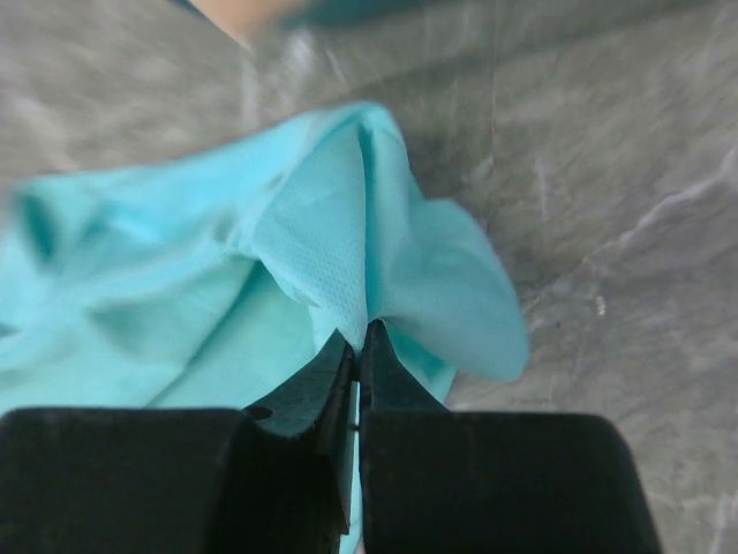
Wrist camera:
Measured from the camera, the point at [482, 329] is 0.179 metres away.
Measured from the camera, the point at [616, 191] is 0.204 metres away.
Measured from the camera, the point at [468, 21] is 0.205 metres away.
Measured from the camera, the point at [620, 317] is 0.210 metres away.
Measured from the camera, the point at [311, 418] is 0.071 metres away.
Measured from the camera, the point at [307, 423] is 0.068 metres away.
